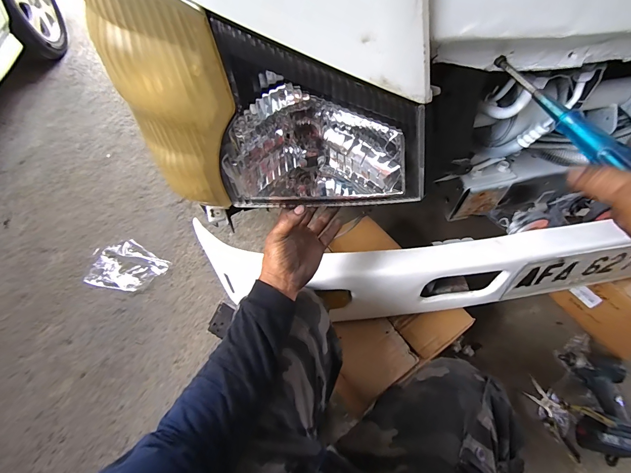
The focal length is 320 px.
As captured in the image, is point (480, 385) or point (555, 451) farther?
point (555, 451)

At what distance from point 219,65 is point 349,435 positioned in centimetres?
55.2

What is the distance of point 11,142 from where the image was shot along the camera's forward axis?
145.8cm

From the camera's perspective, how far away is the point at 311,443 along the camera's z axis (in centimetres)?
46.6

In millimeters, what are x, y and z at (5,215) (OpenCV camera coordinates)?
(-1180, -80, 1220)

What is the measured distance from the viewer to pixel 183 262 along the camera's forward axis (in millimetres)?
1101

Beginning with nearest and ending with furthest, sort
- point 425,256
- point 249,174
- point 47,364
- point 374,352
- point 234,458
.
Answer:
point 234,458
point 249,174
point 425,256
point 374,352
point 47,364

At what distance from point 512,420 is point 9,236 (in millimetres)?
1581

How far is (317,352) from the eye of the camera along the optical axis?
1.707 ft

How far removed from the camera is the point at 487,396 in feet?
1.616

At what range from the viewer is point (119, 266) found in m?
1.083

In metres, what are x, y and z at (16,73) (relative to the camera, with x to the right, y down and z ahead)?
(-1.532, -0.835, 1.640)

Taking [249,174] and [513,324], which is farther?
[513,324]

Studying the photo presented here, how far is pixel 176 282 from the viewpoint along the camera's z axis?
1.052 m

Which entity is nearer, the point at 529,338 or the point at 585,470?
the point at 585,470

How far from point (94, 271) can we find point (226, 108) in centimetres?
101.6

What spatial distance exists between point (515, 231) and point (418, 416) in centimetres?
43.3

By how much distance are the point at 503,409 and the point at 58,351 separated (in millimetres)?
1120

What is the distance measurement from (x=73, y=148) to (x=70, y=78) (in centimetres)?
69.7

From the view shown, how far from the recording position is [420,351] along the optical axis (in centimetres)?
74.5

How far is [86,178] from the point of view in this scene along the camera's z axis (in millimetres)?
1340

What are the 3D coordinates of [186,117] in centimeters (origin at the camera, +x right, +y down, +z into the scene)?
(-13.4, -12.4, 33.3)

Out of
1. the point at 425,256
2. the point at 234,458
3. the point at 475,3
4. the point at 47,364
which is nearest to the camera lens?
the point at 475,3
